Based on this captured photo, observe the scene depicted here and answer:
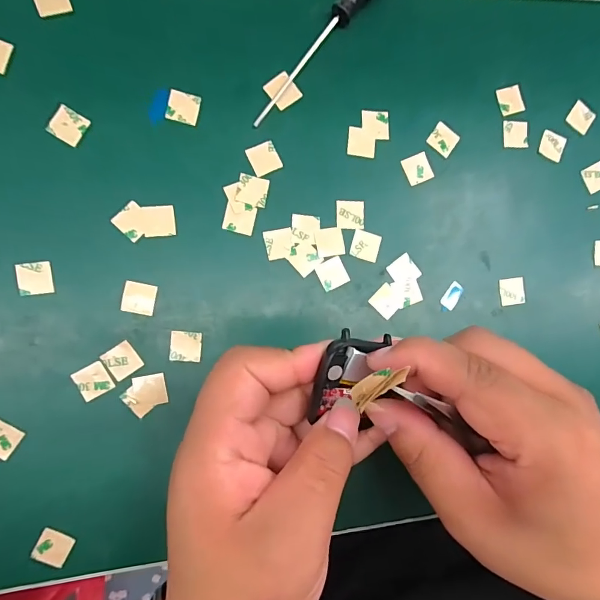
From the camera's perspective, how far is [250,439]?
0.523ft

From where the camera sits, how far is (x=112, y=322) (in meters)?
0.217

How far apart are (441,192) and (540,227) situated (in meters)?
0.065

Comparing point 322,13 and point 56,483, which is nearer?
point 56,483

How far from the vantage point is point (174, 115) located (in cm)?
23.3

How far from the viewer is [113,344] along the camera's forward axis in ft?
0.711

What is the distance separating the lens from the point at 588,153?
0.254 metres

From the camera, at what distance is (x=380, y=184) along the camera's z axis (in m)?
0.240

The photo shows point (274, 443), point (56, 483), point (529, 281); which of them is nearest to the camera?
point (274, 443)

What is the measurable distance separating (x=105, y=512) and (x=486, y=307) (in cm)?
23.2

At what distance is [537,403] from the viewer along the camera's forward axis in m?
0.146

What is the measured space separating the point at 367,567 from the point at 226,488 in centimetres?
22.4

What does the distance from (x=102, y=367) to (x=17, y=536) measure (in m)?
0.089

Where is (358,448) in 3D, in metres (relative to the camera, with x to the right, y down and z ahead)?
(0.028, 0.071, 0.191)

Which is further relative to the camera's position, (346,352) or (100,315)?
(100,315)

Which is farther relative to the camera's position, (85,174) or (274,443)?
(85,174)

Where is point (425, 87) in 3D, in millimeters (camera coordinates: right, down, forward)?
(72, -118, 246)

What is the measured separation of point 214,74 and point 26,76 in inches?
3.52

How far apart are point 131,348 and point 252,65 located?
0.160 meters

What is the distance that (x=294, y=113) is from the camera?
239 millimetres

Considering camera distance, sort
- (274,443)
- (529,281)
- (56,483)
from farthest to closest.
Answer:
1. (529,281)
2. (56,483)
3. (274,443)

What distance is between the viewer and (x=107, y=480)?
0.696 feet

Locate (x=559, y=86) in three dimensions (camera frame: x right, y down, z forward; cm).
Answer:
(15.7, -12.7, 25.6)
